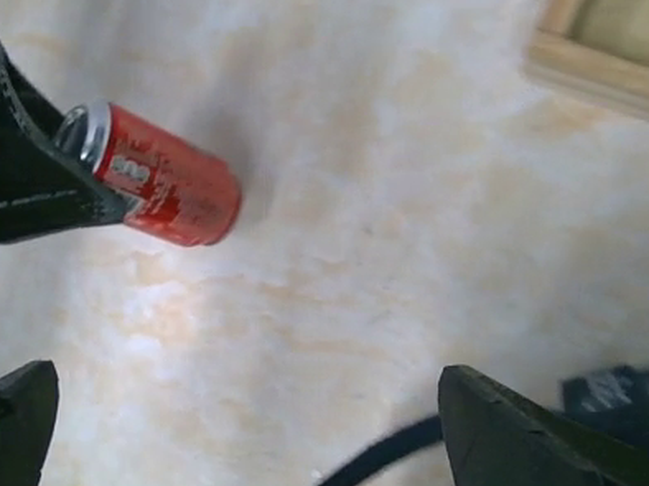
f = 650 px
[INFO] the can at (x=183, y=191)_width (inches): 2.4
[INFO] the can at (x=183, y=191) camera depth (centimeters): 40.9
